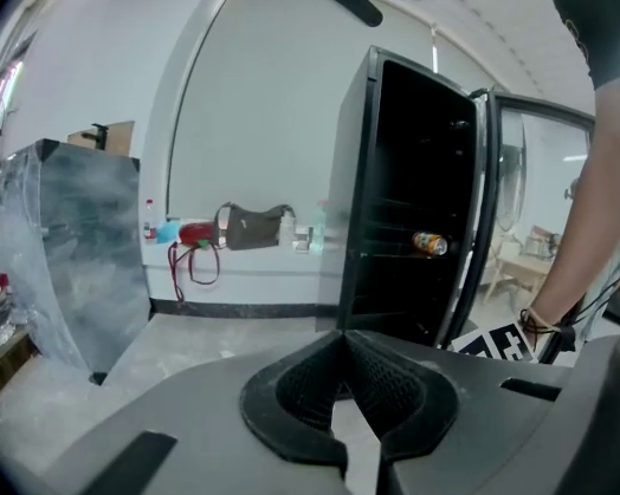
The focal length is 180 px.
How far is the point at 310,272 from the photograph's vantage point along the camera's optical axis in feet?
3.137

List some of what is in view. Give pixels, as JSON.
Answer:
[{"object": "fridge", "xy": [411, 203]}]

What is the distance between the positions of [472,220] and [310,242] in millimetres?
806

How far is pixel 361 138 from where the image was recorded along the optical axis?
0.322 m

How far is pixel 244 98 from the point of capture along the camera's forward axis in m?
0.840

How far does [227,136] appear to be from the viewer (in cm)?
88.8

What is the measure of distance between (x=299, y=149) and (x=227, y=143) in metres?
0.413

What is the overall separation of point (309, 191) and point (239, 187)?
1.319 ft

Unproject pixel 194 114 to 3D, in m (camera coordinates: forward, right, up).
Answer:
(0.818, -0.692, 0.753)

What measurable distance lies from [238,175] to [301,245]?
53.3 cm

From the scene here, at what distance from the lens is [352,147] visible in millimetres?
381

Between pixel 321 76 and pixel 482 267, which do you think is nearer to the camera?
pixel 482 267

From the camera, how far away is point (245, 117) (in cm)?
87.3

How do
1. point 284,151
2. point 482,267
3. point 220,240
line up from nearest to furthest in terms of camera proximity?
point 482,267
point 220,240
point 284,151

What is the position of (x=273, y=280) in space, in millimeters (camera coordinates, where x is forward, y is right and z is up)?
(928, -189, -172)

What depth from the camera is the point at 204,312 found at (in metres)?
0.890

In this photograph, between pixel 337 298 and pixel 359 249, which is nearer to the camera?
pixel 359 249

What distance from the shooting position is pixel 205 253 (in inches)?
32.07
